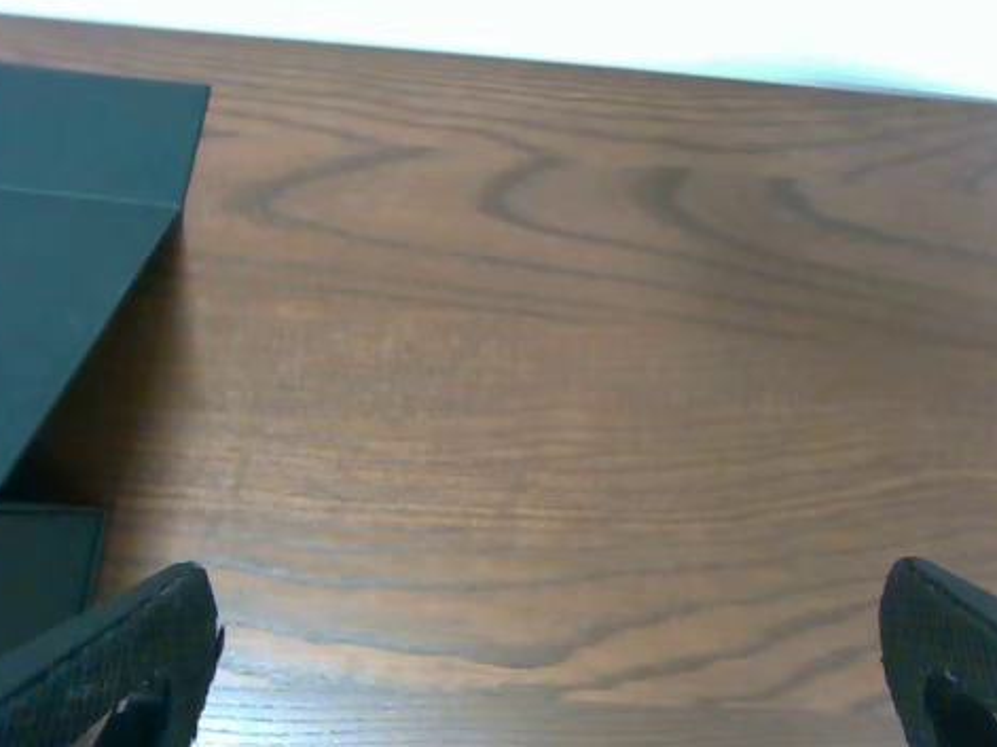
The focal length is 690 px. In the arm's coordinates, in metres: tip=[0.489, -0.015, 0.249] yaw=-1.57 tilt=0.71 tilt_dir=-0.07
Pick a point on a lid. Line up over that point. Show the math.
Lid: pixel (28, 161)
Spot straight below the gripper: (509, 573)
Gap right in the picture ≈ -0.272 m
Gap up in the picture ≈ 0.216 m
Picture right, in the arm's axes = (cos(yaw), sin(yaw)) = (cos(-1.57), sin(-1.57)) = (0.001, -1.000)
Picture up, in the arm's axes = (-sin(yaw), cos(yaw)) = (1.000, 0.001)
Move = gap right * picture right + gap up * picture up = -0.272 * (0.001, -1.000) + 0.216 * (1.000, 0.001) = (0.216, 0.272) m
Goal = tip + move = (0.489, -0.015) + (0.216, 0.272) = (0.705, 0.257) m
Distance to move = sqrt(0.216^2 + 0.272^2) = 0.347 m
Lined up already (within 0.02 m)? 0.347 >= 0.02, so no
